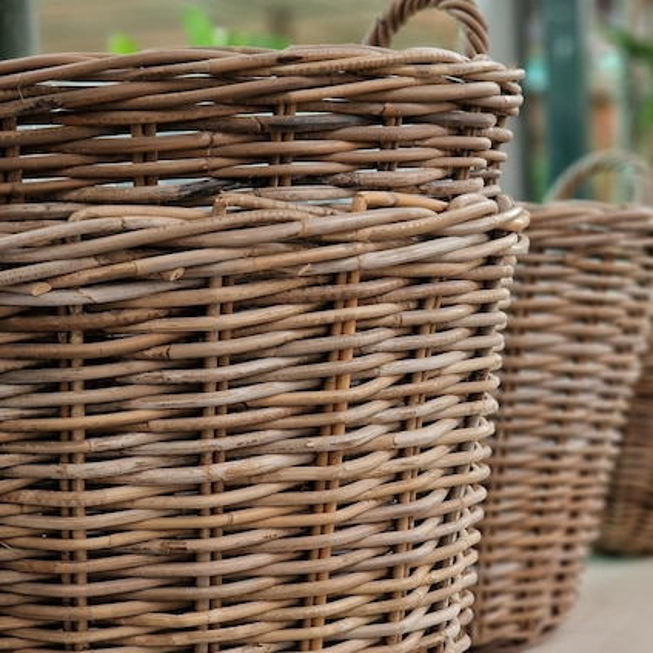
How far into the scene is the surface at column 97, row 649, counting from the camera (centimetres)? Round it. 150 centimetres.
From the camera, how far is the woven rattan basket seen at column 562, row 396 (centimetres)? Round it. 195 centimetres.
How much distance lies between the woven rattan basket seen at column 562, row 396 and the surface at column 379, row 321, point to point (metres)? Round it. 0.48 metres.
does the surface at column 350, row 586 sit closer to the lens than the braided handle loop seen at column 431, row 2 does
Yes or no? Yes.
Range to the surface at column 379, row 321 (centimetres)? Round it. 151 centimetres.
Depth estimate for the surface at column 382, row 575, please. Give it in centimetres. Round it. 156 centimetres.
